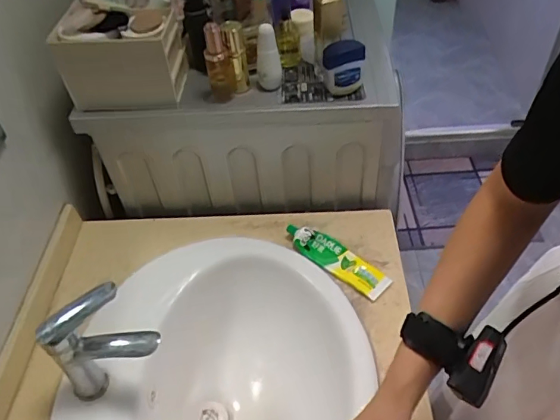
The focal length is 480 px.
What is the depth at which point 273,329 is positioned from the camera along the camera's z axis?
88.3cm

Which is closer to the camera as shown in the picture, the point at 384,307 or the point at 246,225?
the point at 384,307

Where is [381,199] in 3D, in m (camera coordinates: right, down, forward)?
(0.199, -0.020, 0.927)

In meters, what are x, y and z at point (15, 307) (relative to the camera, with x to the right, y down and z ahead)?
(-0.413, 0.152, 0.757)

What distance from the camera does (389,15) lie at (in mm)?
1523

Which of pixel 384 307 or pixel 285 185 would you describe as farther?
pixel 285 185

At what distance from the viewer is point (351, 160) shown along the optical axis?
34.65 inches

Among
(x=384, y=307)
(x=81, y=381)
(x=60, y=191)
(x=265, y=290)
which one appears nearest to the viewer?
(x=81, y=381)

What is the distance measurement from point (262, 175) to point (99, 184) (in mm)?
363

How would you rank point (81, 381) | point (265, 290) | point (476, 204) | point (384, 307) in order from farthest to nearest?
point (265, 290), point (384, 307), point (81, 381), point (476, 204)

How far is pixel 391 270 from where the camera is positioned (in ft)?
2.71

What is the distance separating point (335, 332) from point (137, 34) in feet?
2.08

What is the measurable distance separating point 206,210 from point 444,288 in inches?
25.77

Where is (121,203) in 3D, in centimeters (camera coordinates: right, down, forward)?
(-33.3, -1.3, 101.3)

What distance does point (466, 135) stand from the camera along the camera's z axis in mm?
2090

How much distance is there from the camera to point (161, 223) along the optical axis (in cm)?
95.6

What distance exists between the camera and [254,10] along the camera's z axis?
0.84 meters

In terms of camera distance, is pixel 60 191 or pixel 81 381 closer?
pixel 81 381

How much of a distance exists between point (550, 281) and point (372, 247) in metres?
0.39

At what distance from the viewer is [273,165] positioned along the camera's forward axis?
0.88 metres

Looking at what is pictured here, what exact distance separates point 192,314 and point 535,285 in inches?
22.03

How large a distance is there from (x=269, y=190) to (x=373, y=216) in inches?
8.17

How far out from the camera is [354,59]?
0.79m
